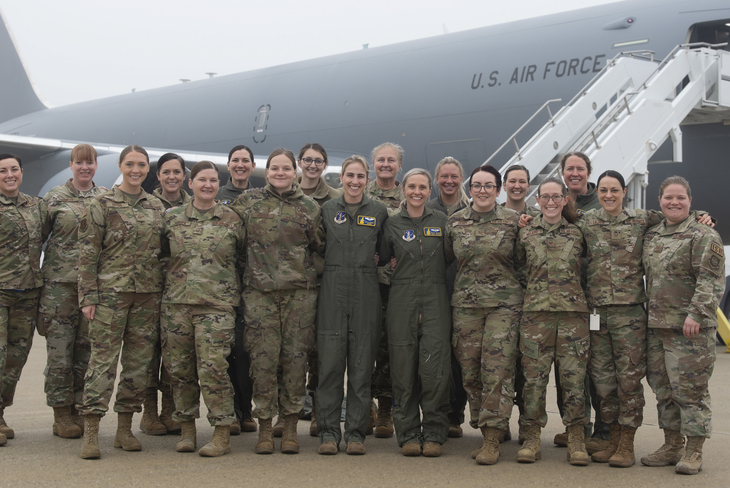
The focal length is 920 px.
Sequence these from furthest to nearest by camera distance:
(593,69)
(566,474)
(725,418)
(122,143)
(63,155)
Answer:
(122,143), (63,155), (593,69), (725,418), (566,474)

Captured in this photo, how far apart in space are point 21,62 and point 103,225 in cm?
1866

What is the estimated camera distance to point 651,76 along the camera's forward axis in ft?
31.6

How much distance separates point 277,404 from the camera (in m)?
5.07

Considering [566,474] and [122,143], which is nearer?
[566,474]

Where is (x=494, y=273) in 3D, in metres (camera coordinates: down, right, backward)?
(0.16, 0.71, -4.97)

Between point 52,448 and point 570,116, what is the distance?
19.9 feet

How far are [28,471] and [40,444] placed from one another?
699mm

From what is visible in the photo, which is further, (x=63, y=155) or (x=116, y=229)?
(x=63, y=155)

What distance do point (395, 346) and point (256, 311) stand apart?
2.58 feet

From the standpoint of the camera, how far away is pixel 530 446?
15.9 ft

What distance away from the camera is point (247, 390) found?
5.59 metres

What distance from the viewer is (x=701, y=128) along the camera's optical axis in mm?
10533

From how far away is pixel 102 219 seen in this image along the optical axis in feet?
16.7

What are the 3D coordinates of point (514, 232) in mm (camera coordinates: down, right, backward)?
(-61, 822, -4986)

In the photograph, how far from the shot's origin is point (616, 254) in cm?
485

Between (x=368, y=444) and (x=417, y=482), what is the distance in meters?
1.05

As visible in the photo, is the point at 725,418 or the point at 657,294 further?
the point at 725,418

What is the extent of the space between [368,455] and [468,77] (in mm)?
8006

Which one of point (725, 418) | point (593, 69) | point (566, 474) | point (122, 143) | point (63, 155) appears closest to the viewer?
point (566, 474)

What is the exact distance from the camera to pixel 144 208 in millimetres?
5226

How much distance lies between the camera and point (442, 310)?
505cm

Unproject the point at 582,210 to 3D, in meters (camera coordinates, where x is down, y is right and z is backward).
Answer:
(-0.21, 1.33, -5.54)
